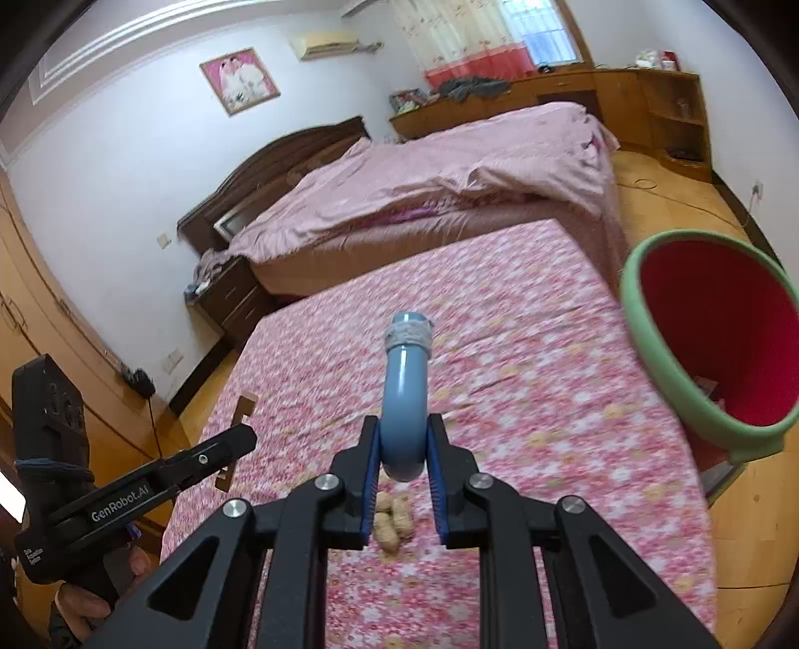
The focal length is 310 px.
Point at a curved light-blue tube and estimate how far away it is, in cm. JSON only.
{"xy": [404, 394], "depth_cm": 11.1}
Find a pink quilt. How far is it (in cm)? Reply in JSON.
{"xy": [450, 169], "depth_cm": 85.3}
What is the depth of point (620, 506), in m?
0.132
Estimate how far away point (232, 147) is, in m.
1.710
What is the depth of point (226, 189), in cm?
173.5
